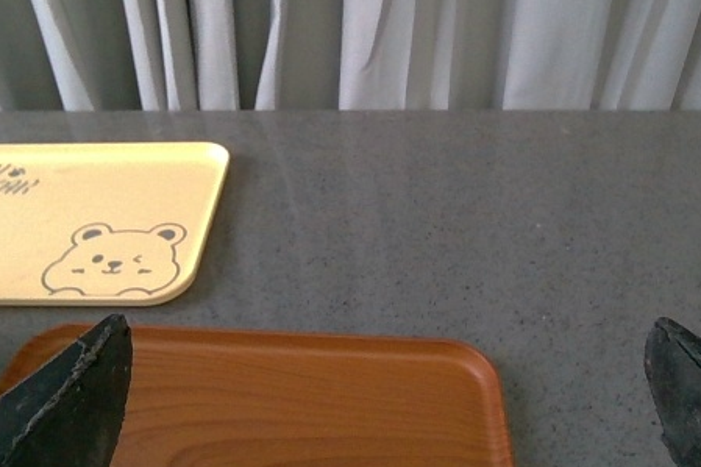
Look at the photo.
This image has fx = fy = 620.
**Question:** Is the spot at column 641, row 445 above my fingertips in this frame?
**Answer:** no

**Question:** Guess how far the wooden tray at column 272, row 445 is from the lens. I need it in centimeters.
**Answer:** about 35.0 cm

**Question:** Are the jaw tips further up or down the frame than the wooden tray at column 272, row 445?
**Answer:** up

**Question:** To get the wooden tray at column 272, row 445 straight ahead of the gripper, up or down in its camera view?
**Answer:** down

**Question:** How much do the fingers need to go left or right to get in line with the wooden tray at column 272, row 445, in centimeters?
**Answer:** left 4.5 cm

